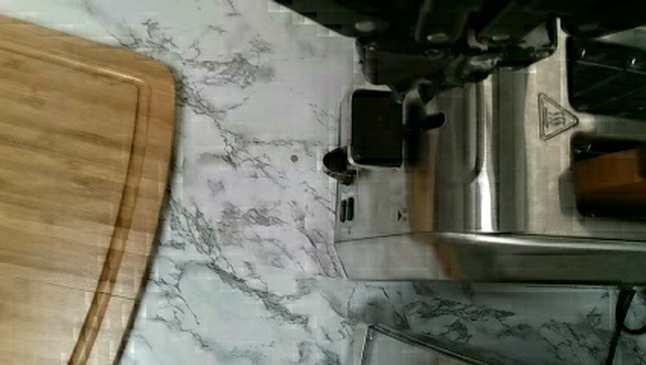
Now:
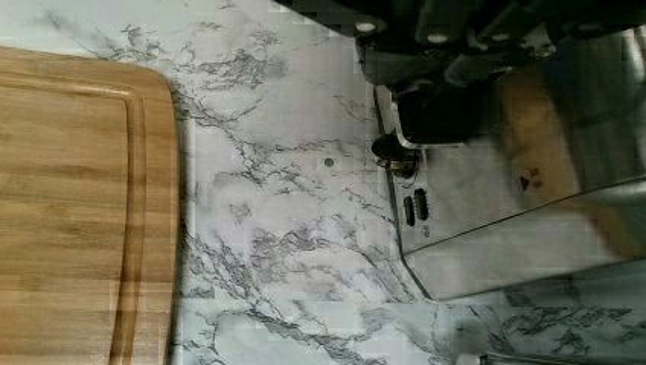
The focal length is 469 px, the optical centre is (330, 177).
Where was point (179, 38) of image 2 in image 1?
[188, 36]
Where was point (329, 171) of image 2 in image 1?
[293, 165]
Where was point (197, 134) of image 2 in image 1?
[191, 119]
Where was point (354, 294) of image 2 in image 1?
[293, 264]
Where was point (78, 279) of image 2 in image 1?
[83, 220]
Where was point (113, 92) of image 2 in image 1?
[129, 77]
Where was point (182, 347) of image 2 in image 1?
[153, 282]
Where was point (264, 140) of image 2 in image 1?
[244, 132]
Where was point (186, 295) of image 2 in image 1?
[163, 244]
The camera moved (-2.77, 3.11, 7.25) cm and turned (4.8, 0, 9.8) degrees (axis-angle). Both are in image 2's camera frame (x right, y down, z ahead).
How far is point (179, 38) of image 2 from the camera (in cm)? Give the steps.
Same point in image 1: (188, 36)
Lens distortion: small
Without the rotation = (188, 36) rotated by (-4.8, 0, -9.8) degrees = (173, 103)
Parallax in y = 103 - 38 = 65 px
Pixels from centre = 103 - 177 = -74 px
Depth = (focal length * move down - pixels from centre * move ahead) / parallax = (469 * 3.11 - (-74) * 7.25) / 65 = (1458.59 - (-536.5)) / 65 = 1995.09 / 65 = 30.7 cm
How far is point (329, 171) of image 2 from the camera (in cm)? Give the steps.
Same point in image 1: (293, 165)
Lens distortion: small
Without the rotation = (293, 165) rotated by (-4.8, 0, -9.8) degrees = (295, 211)
Parallax in y = 211 - 171 = 40 px
Pixels from centre = 211 - 177 = 34 px
Depth = (focal length * move down - pixels from centre * move ahead) / parallax = (469 * 3.11 - 34 * 7.25) / 40 = (1458.59 - 246.5) / 40 = 1212.09 / 40 = 30.3 cm
